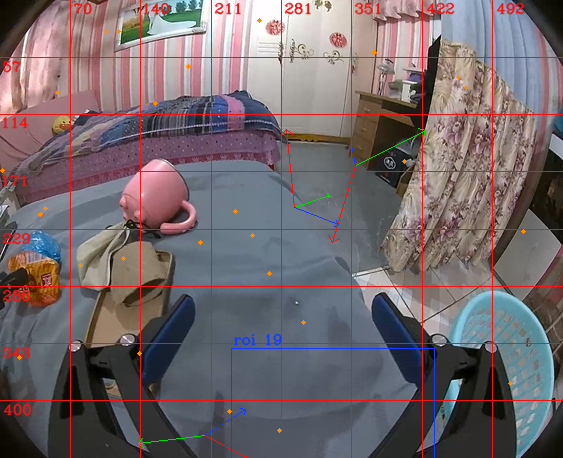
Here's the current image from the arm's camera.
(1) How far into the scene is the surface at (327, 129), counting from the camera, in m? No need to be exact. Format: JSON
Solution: {"result_m": 2.5}
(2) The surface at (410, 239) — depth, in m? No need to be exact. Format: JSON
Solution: {"result_m": 0.7}
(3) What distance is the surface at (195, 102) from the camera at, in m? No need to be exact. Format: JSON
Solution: {"result_m": 1.2}
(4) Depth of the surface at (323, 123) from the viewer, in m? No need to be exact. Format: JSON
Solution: {"result_m": 2.4}
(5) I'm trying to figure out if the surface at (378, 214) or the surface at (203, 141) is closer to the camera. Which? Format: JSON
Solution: {"result": "surface at (203, 141)"}
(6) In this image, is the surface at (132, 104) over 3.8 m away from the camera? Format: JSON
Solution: {"result": false}
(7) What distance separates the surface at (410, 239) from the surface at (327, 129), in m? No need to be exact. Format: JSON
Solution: {"result_m": 2.2}
